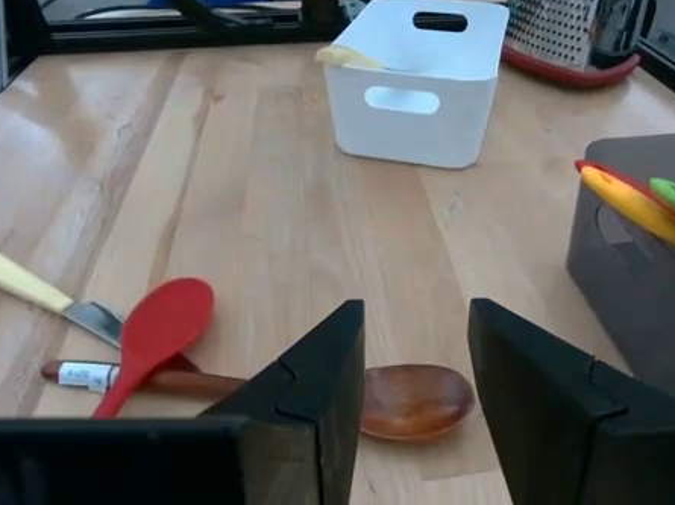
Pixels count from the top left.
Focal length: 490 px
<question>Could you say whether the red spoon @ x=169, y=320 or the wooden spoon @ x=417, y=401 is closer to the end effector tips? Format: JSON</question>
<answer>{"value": "wooden spoon"}</answer>
